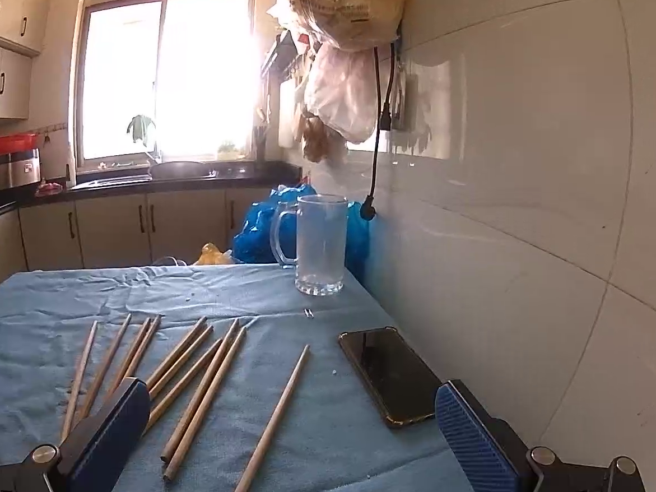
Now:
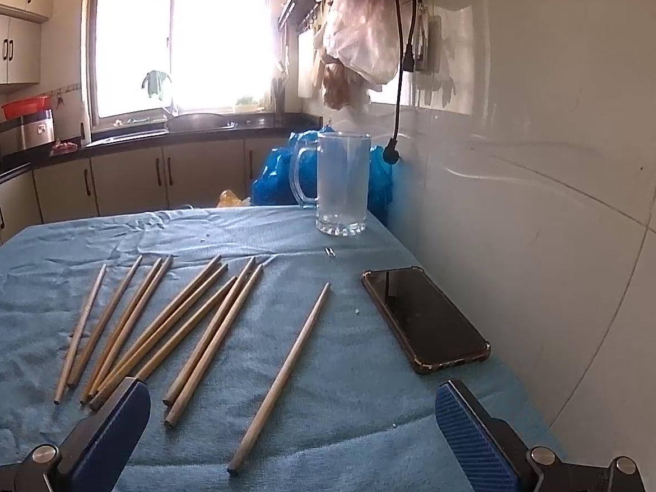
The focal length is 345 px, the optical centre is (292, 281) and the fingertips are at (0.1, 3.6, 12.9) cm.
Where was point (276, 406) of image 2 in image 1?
[263, 462]
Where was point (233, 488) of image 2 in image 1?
out of view
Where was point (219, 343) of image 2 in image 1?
[209, 403]
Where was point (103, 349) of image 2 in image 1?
[100, 407]
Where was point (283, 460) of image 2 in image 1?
out of view
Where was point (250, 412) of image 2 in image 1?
[240, 467]
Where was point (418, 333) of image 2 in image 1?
[390, 392]
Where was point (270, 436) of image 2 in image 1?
[258, 488]
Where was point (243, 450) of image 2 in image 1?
out of view
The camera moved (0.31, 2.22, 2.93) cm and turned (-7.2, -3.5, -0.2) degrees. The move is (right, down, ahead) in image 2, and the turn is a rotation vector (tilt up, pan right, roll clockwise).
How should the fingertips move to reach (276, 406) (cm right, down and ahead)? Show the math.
Same point in image 1: (263, 462)
Lens distortion: too large to triangulate
Depth ≈ 23.2 cm
Right of the camera ≈ -1.1 cm
Down from the camera ≈ 8.9 cm
From the fingertips = (right, down, depth) − fingertips = (-1.1, 8.9, 23.2) − (0.1, 3.6, 12.9) = (-1.2, 5.3, 10.3) cm
Is that point where the fingertips would close? no
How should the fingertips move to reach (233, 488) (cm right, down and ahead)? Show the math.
Same point in image 1: out of view, so can't triangulate
Depth ≈ 17.2 cm
Right of the camera ≈ -3.4 cm
Down from the camera ≈ 12.0 cm
From the fingertips = (right, down, depth) − fingertips = (-3.4, 12.0, 17.2) − (0.1, 3.6, 12.9) = (-3.5, 8.4, 4.3) cm
Is that point where the fingertips would close? no
